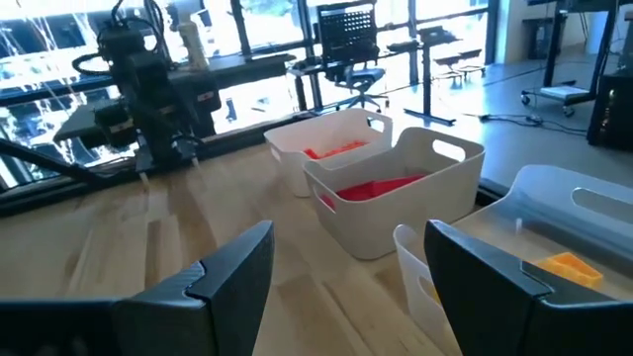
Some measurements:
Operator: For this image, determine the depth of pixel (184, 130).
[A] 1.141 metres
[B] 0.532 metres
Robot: [B] 0.532 metres
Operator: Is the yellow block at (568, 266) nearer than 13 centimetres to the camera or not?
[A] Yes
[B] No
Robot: [B] No
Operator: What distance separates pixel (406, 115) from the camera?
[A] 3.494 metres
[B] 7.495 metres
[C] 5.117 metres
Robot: [A] 3.494 metres
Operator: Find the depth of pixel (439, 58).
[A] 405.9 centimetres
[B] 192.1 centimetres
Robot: [A] 405.9 centimetres
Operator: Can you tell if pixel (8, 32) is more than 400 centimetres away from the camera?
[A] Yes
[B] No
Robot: [B] No
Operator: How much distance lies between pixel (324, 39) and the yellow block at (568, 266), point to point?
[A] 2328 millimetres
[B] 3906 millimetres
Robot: [A] 2328 millimetres
